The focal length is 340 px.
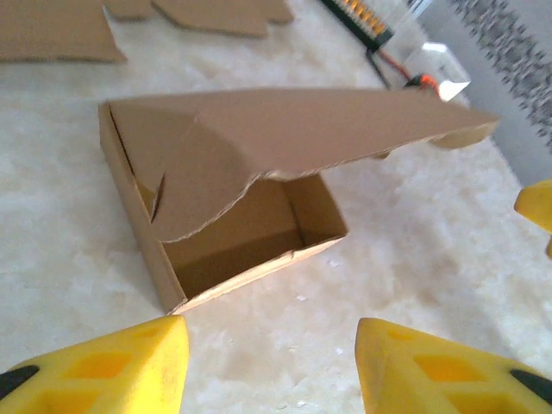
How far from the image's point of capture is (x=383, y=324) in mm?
85

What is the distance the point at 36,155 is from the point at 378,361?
27.5 cm

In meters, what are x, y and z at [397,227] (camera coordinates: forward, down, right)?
(0.388, 0.020, 0.146)

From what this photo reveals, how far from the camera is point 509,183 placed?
0.55 meters

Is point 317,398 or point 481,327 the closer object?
point 317,398

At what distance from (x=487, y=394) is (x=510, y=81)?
2.438ft

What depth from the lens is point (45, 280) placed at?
0.22m

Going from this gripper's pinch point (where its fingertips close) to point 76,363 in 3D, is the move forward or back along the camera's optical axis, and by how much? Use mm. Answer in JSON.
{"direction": "back", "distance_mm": 26}

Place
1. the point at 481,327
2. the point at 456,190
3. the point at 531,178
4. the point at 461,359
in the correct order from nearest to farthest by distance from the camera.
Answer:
1. the point at 461,359
2. the point at 481,327
3. the point at 456,190
4. the point at 531,178

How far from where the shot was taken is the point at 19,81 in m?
0.27

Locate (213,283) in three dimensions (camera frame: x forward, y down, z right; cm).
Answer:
(26.6, 5.8, -4.5)

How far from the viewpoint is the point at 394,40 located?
58.9 cm

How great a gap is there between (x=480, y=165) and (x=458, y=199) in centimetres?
11.6

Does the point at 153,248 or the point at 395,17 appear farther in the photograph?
the point at 395,17

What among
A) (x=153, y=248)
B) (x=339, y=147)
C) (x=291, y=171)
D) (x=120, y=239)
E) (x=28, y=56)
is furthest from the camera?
(x=28, y=56)

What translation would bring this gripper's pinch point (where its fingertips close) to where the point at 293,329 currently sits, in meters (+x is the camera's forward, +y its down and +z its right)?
(0.188, 0.065, 0.019)

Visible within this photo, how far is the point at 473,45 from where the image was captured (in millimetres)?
665

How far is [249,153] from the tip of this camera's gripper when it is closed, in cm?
5.2

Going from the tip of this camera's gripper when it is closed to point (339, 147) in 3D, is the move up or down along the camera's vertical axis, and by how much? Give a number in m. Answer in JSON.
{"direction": "up", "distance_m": 0.055}

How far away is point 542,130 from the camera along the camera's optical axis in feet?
1.93

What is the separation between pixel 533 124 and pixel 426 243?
15.59 inches

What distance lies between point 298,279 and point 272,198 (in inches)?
3.14

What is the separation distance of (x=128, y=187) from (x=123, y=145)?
34mm

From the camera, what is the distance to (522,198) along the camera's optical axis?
0.669ft

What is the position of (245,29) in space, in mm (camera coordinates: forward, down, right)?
(409, -218, -30)

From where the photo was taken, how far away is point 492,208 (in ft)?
1.62

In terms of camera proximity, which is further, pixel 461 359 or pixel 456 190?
pixel 456 190
